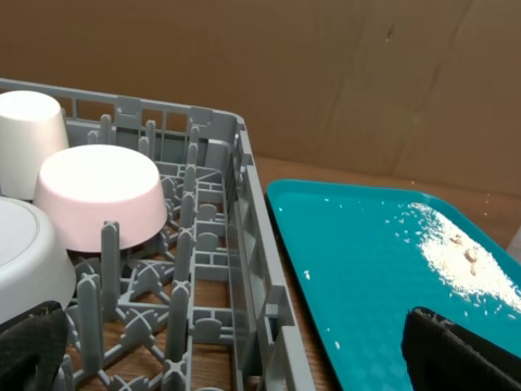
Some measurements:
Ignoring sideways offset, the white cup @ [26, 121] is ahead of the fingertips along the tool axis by 8.9 inches.
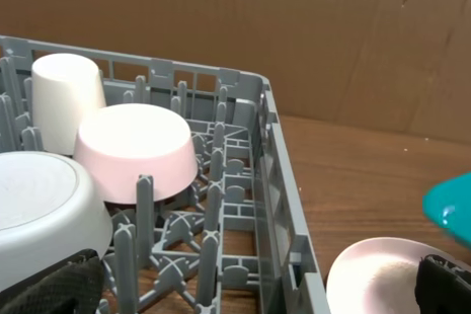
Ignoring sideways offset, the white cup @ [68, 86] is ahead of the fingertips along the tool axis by 9.0 inches.
